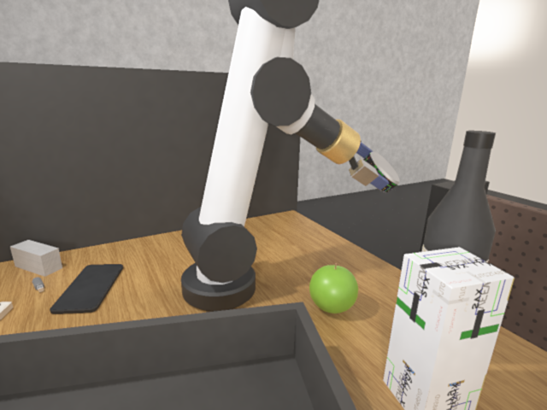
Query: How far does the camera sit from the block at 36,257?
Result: 62.6 centimeters
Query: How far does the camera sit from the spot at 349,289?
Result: 51.9 centimeters
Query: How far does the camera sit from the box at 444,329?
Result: 32.0 centimeters
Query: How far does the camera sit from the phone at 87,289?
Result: 58.1 centimeters
